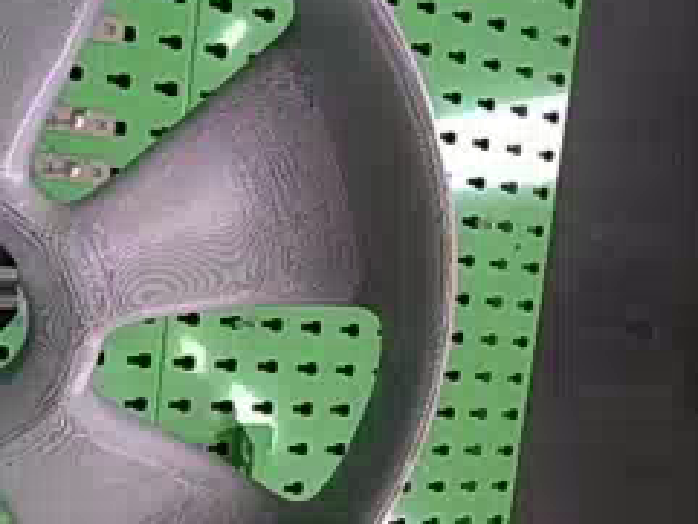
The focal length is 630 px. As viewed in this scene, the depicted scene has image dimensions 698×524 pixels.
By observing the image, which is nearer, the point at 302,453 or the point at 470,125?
the point at 302,453

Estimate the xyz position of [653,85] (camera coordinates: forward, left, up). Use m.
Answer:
(0.996, -0.442, 0.260)

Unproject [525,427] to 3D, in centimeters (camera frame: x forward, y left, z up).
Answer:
(96.5, -25.9, -24.7)

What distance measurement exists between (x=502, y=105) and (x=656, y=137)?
319 millimetres

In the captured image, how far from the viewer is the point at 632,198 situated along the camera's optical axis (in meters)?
1.002

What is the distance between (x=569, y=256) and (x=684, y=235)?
21.7 centimetres

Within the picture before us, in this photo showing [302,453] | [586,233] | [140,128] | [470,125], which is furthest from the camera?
[586,233]

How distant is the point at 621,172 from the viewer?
3.245 ft

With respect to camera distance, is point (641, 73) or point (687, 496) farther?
point (687, 496)

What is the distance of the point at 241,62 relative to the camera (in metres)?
0.690

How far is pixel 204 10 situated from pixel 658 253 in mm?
771

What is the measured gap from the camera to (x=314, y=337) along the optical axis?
74.4cm

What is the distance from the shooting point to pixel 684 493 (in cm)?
110.4

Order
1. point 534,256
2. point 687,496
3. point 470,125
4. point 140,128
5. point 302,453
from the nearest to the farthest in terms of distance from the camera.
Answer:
point 140,128, point 302,453, point 470,125, point 534,256, point 687,496

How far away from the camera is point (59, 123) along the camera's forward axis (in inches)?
24.20

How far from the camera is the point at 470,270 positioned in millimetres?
825

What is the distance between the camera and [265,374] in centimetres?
72.2

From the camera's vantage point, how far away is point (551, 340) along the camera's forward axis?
3.177 ft

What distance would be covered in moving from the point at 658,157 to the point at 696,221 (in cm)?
12.8

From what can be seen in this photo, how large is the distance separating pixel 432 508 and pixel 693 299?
56.1 cm

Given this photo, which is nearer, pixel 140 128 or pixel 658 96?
pixel 140 128

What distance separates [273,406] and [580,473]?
1.808 feet

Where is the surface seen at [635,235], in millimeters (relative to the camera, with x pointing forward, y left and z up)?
(1012, -428, 38)
